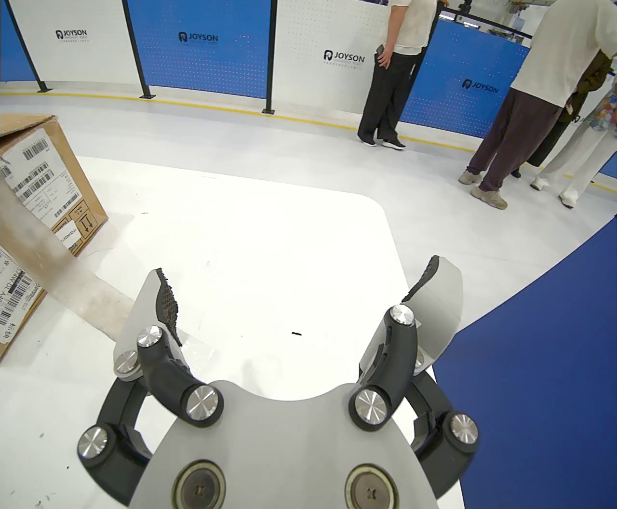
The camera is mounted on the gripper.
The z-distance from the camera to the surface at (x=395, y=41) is 5.3 feet.
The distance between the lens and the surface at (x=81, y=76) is 8.2 feet.
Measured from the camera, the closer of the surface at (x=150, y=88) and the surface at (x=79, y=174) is the surface at (x=79, y=174).
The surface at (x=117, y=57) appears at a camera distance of 7.8 feet.
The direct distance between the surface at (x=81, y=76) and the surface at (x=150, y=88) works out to 2.7 feet.
